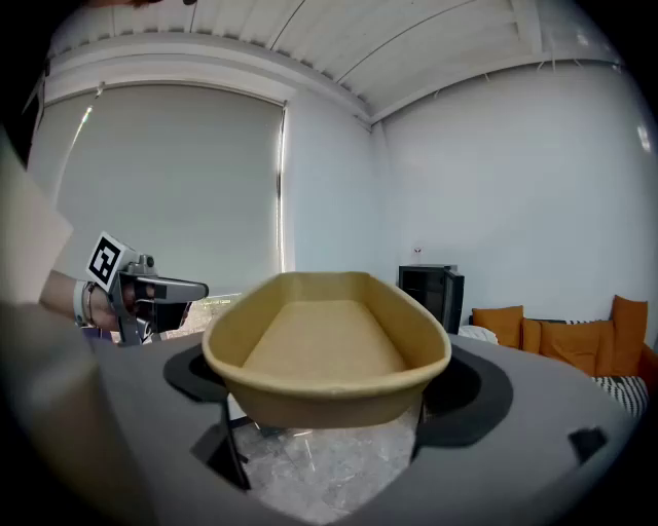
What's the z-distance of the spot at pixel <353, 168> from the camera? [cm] 132.4 cm
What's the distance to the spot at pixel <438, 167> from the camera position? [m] 1.116 m
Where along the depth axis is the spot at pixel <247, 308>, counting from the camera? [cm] 10.4 cm
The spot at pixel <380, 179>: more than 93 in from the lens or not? No
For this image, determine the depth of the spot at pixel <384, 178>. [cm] 152.1 cm
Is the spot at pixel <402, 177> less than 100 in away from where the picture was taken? Yes
